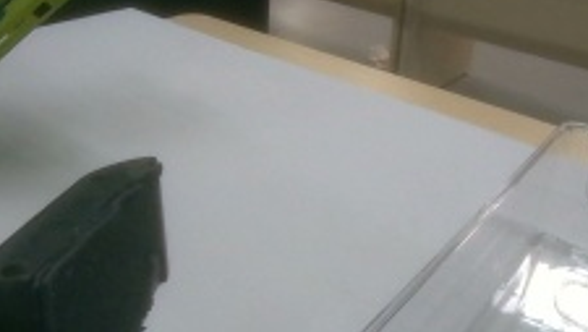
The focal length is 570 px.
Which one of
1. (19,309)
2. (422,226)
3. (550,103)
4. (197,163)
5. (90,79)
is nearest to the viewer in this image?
(19,309)

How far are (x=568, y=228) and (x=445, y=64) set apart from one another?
1.85 meters

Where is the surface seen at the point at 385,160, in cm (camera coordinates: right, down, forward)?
(6.6, -0.4, 40.6)

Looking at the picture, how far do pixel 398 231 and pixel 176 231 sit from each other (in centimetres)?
12.9

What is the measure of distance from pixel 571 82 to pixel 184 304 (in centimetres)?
234.4

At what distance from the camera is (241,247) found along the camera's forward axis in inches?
12.61

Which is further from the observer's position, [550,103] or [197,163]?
[550,103]

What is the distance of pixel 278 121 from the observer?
17.94 inches

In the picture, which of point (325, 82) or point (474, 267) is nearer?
point (474, 267)

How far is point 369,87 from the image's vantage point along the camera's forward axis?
57.0 cm

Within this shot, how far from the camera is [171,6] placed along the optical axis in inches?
61.46

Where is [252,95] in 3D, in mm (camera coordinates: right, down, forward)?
(-35, -62, 497)

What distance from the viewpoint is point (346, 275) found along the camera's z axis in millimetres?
300

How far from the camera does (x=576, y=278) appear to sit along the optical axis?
0.30 meters

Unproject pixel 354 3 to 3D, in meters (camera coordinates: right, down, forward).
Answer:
(0.208, -0.556, 1.921)

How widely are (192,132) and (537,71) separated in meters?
2.23

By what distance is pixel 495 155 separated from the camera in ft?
1.37

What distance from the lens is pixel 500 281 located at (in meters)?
0.30

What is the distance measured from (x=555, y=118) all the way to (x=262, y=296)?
1.92 metres

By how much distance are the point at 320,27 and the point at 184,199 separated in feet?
8.11

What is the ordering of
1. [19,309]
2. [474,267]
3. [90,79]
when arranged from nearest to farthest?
[19,309]
[474,267]
[90,79]

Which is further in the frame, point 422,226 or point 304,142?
point 304,142

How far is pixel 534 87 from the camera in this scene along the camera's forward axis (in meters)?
2.18
